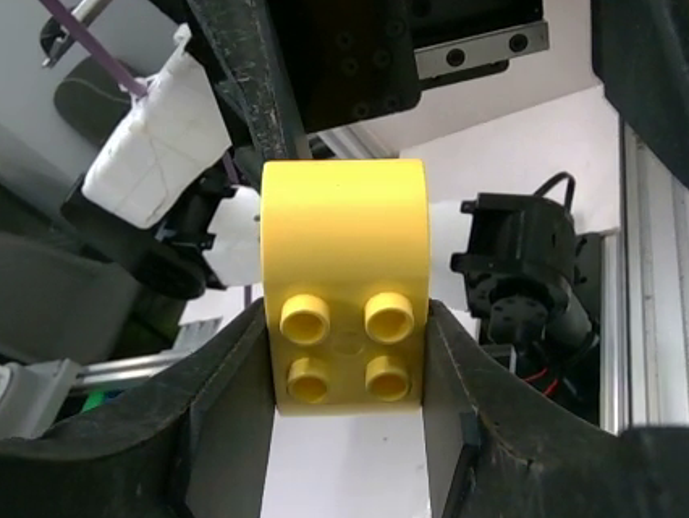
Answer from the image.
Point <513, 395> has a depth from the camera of 0.088m.
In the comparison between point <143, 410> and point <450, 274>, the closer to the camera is point <143, 410>.
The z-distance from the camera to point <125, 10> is 2.585m.
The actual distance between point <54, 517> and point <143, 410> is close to 0.031m.
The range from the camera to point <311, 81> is 0.180m.
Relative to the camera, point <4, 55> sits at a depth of 2.438m.
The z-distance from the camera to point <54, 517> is 0.052m.
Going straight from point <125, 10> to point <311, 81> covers 2.739m.
